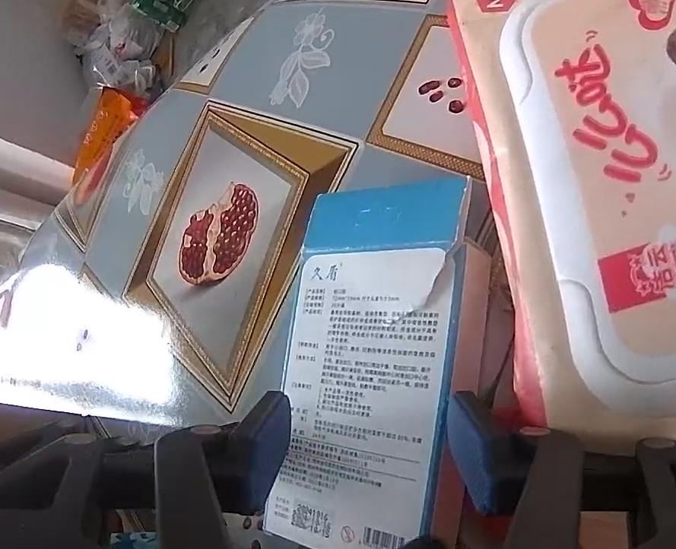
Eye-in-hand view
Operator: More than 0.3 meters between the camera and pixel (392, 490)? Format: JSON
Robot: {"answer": false}
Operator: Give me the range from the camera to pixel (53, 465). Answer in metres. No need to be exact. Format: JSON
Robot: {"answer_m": 0.08}
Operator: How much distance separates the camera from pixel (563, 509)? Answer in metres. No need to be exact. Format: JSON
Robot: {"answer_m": 0.07}
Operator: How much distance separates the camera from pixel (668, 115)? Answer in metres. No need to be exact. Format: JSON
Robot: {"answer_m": 0.11}
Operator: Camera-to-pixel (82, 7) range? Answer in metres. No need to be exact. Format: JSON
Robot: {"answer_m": 1.55}
